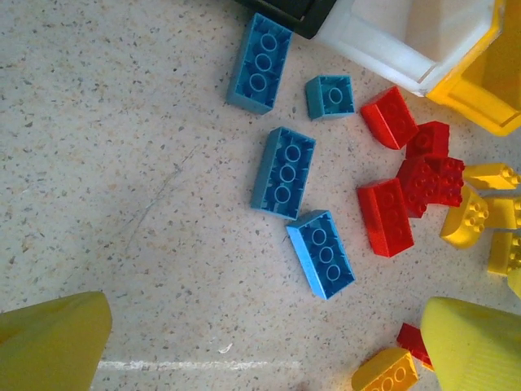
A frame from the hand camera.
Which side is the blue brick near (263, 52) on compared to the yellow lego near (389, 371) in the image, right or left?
left
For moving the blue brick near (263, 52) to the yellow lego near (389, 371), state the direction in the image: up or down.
down
